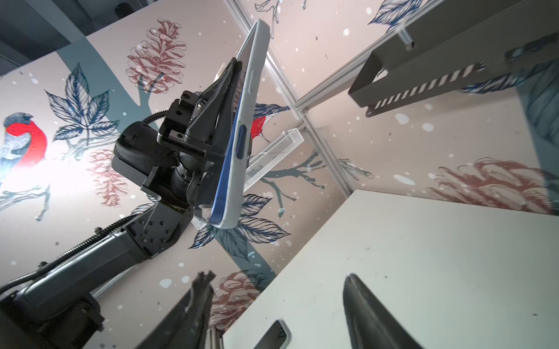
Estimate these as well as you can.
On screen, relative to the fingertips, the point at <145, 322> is lower.
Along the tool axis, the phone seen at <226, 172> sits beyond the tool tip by 0.051 metres.
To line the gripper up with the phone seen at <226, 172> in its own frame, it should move 0.032 metres left and 0.031 metres up.
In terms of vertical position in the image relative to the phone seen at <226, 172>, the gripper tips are further down.
